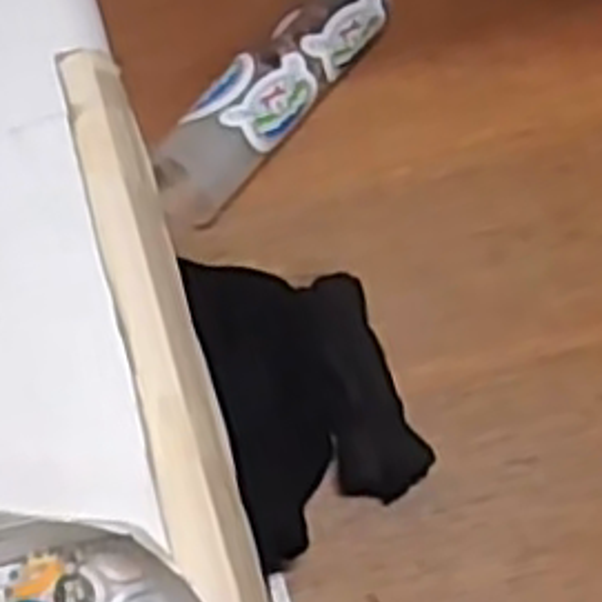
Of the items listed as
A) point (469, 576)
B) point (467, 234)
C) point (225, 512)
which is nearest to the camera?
point (225, 512)

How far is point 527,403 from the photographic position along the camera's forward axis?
0.763 m

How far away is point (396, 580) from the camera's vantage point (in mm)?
723

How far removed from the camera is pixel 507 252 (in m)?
0.796

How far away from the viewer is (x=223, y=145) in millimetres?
777

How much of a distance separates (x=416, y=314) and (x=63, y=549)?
0.312m

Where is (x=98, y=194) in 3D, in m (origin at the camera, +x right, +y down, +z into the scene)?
(-0.096, -0.051, 0.610)

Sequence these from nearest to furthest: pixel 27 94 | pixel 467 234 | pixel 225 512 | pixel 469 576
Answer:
pixel 225 512 → pixel 27 94 → pixel 469 576 → pixel 467 234

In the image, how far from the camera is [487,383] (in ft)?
2.521

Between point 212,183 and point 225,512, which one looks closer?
point 225,512

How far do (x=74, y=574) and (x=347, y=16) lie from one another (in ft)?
1.405

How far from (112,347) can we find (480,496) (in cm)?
25.9

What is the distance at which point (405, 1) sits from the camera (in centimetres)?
88.9

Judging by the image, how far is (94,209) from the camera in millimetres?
606

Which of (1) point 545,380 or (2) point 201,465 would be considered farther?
(1) point 545,380

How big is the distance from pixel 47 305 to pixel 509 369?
303mm

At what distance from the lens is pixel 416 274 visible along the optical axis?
787 millimetres

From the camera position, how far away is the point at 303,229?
795mm

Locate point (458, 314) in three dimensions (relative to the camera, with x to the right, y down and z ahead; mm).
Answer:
(93, 8, 781)

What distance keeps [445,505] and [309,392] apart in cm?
10.0

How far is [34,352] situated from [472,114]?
0.375 m

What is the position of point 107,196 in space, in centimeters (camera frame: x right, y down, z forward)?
(-9.2, -5.0, 61.1)

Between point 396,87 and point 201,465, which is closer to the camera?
point 201,465
